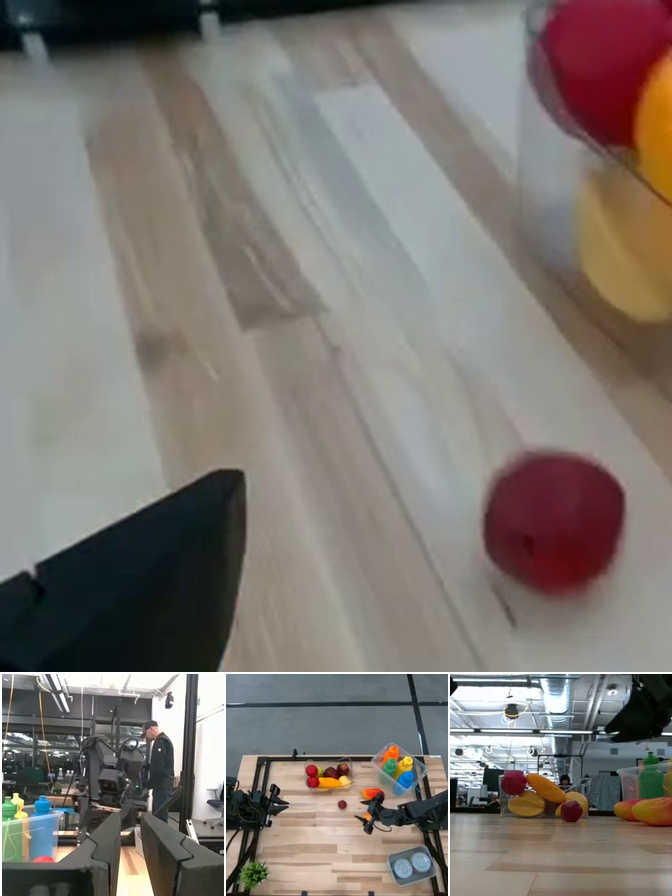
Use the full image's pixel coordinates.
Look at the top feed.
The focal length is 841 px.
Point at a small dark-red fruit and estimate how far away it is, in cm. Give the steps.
Pixel: (552, 522)
Endpoints: (483, 522), (624, 522)
Span in pixels = 624 - 483 = 141 px
True span ≈ 4.4 cm
Distance from the camera = focal length × true span / span in pixels = 841 × 4.4 / 141 = 26.2 cm
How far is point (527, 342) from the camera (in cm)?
36.5
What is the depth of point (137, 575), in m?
0.075
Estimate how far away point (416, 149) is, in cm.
46.4
